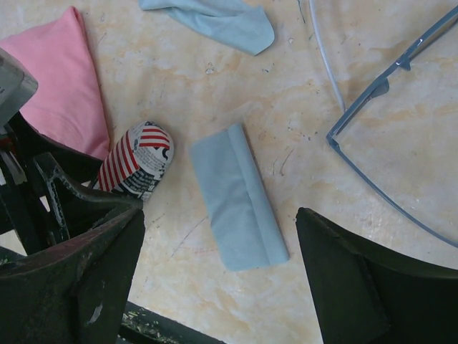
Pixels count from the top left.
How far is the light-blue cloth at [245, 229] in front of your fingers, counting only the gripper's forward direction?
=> roughly 5.4 cm
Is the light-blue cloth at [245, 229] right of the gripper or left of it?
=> right
